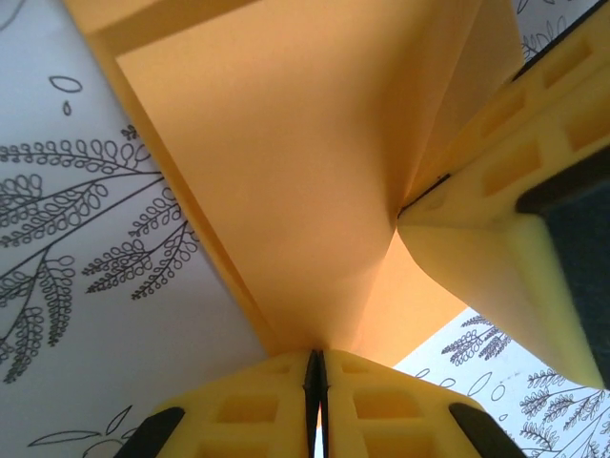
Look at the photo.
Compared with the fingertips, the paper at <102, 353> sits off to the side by 0.043 m to the left.
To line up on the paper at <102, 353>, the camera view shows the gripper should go up.
